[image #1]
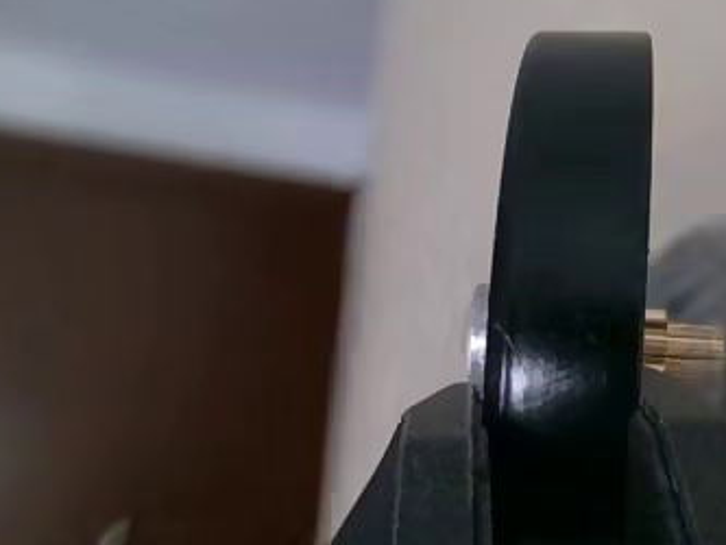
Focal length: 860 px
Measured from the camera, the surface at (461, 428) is 3 inches away.
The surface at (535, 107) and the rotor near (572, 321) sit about 1 inch from each other.
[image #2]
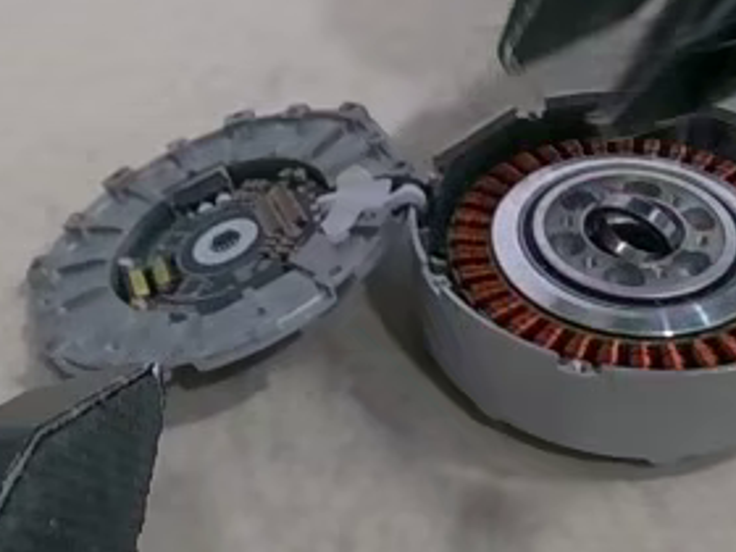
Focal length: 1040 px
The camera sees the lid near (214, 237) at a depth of 9 inches.
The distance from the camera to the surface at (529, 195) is 8 inches.
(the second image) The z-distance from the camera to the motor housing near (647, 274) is 8 inches.
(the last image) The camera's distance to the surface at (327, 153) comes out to 10 inches.
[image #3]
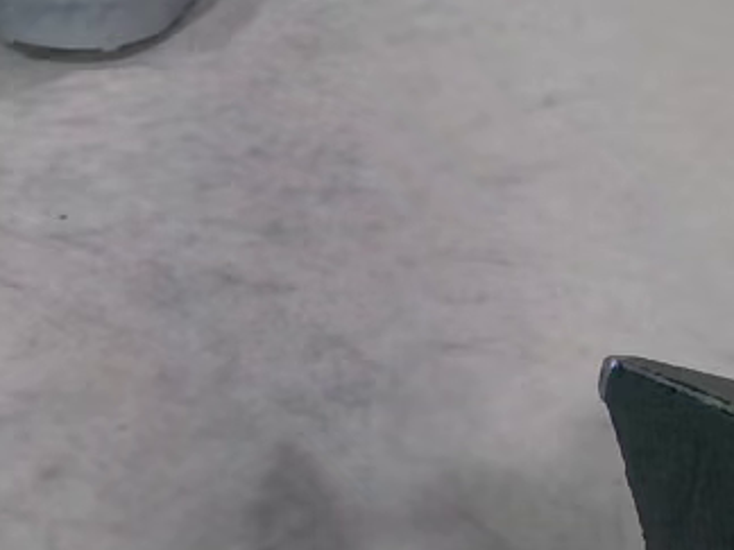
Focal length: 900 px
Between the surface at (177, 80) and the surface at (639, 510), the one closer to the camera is the surface at (639, 510).
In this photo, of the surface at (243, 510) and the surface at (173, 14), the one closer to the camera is the surface at (243, 510).
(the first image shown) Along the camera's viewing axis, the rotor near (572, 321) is 3 inches out.
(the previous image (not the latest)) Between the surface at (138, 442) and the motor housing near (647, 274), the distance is 5 inches.
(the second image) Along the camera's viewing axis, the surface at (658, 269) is 8 inches out.
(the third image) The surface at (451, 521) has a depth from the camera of 8 inches.
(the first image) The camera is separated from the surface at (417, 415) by 3 inches.
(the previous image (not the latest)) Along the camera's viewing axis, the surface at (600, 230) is 8 inches out.
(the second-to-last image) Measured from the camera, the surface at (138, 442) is 4 inches away.
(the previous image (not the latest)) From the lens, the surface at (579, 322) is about 7 inches away.
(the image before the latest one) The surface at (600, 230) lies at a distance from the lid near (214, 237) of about 3 inches.
